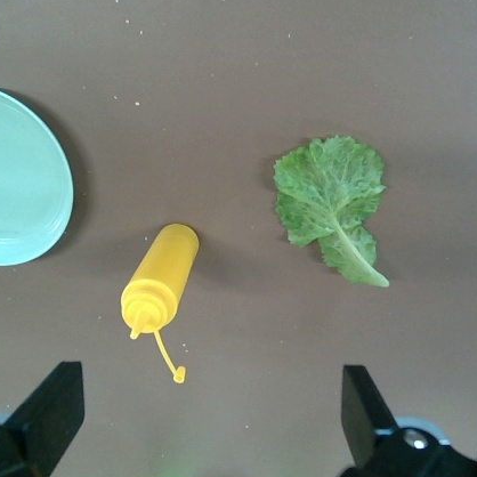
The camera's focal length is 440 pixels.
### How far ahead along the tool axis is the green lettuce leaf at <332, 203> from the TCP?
Roughly 29.2 centimeters.

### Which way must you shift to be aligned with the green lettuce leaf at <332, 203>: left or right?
Going by the photo, right.

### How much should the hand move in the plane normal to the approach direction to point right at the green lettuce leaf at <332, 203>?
It's 10.2 centimeters right and 3.7 centimeters up in the gripper's frame.

